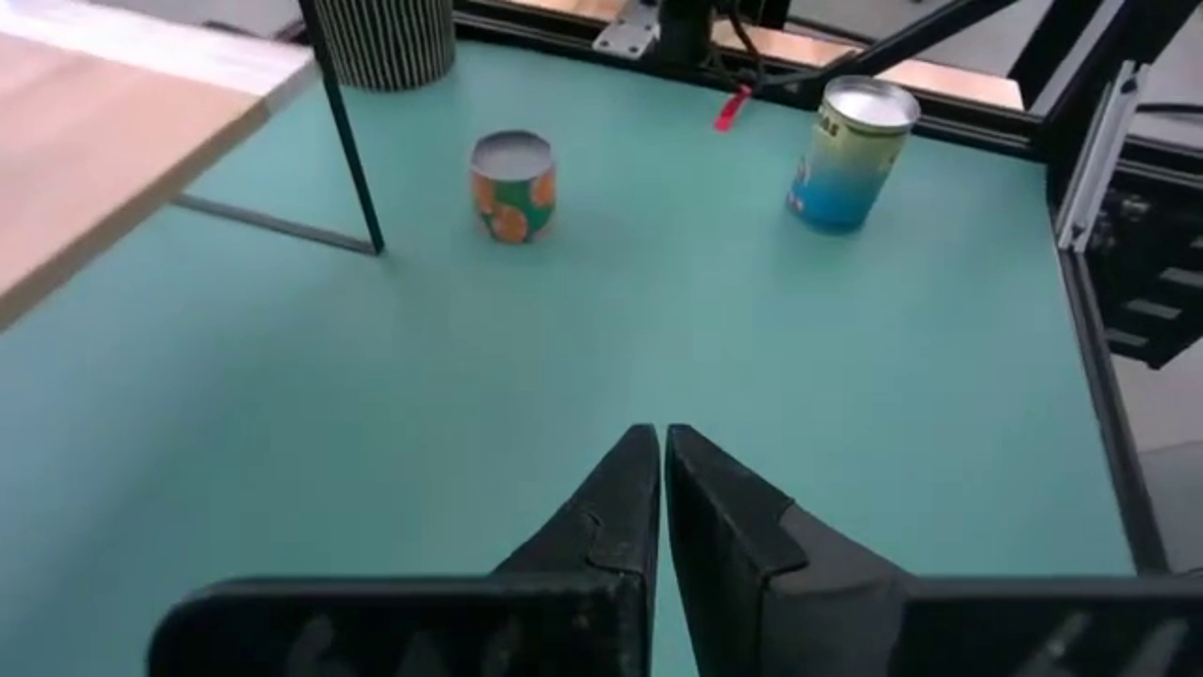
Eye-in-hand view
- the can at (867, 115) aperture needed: 0.063 m.
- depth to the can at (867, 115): 0.425 m.
